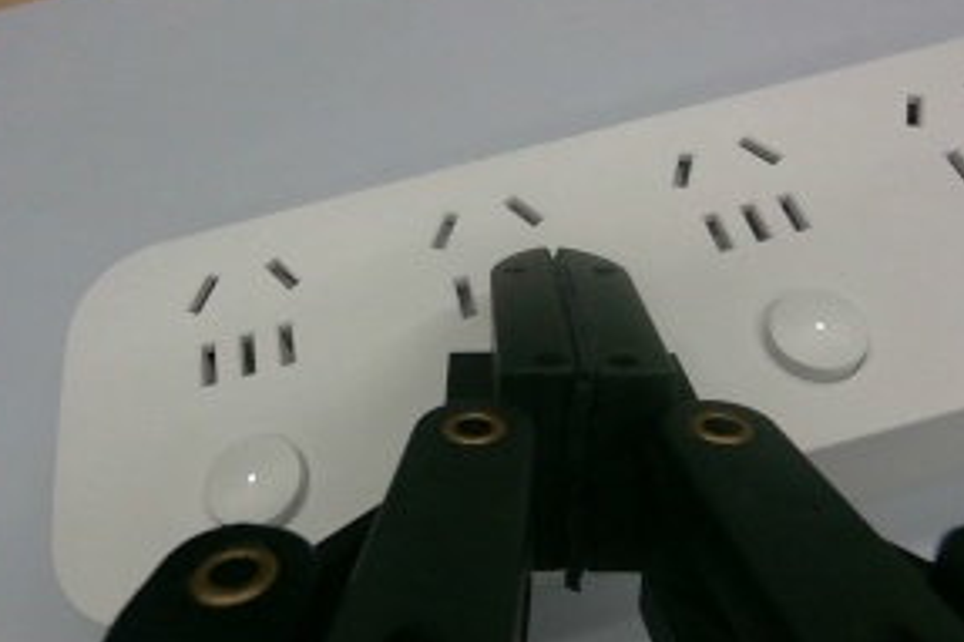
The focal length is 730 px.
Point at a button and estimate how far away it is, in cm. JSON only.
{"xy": [814, 334], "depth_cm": 10.5}
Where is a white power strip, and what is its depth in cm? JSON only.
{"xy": [666, 270], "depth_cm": 11.5}
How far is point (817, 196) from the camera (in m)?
0.119
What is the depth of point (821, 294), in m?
0.108
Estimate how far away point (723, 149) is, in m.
0.126
